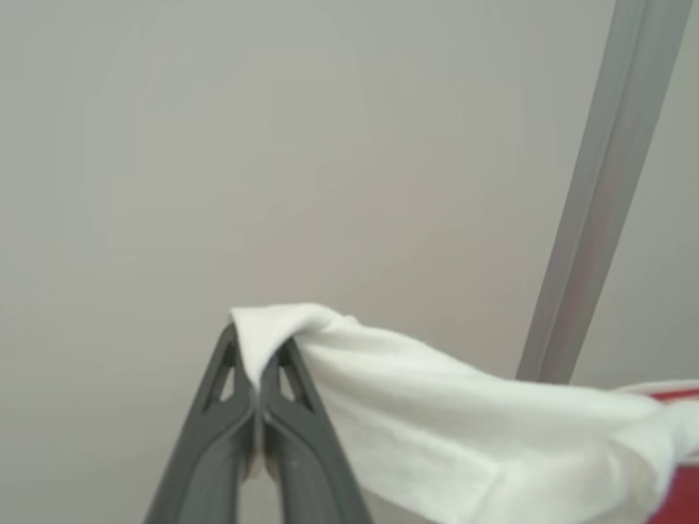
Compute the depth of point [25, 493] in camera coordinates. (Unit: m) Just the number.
0.34
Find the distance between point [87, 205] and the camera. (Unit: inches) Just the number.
11
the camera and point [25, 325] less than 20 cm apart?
no
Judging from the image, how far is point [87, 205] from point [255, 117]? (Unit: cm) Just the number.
12
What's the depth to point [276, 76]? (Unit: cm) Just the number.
32
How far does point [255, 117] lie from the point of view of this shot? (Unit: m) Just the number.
0.32
